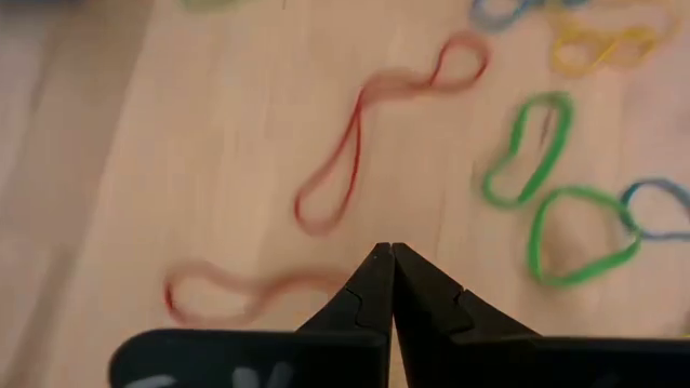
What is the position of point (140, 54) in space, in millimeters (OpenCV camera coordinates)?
(-118, -80, 202)

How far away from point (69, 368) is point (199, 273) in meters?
0.08

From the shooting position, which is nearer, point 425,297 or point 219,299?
point 425,297

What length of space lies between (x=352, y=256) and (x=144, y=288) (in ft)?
0.36

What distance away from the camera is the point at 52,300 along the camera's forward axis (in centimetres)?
18.1

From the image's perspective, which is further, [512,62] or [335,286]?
[512,62]

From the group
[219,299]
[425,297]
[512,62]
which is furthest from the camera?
[512,62]

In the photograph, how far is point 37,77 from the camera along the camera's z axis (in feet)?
0.65

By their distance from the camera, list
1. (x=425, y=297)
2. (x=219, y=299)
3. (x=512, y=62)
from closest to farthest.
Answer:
(x=425, y=297)
(x=219, y=299)
(x=512, y=62)

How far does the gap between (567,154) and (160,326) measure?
0.24 meters

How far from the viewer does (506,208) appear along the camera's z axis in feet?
0.63

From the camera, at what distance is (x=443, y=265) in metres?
0.19

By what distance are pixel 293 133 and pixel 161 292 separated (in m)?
0.11

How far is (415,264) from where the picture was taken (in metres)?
0.09

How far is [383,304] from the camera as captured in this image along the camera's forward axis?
66mm

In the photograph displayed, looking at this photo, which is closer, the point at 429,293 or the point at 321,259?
the point at 429,293

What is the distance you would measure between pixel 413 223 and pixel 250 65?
5.09 inches

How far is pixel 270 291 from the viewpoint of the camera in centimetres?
18.4

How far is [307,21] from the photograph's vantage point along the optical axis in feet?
0.68

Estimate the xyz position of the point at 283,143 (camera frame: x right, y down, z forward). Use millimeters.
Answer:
(-34, -28, 196)

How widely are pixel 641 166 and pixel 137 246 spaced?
0.28m

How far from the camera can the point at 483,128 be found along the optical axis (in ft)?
0.65

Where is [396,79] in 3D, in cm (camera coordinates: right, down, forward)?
(3.0, -6.6, 20.3)
